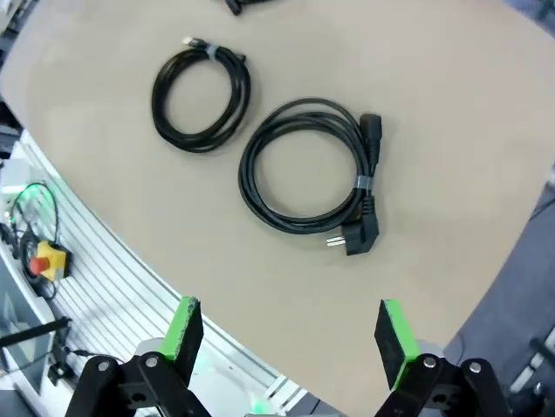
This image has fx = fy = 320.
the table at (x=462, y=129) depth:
311mm
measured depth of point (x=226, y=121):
370mm
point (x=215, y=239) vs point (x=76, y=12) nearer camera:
point (x=215, y=239)
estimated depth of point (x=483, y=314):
1038mm
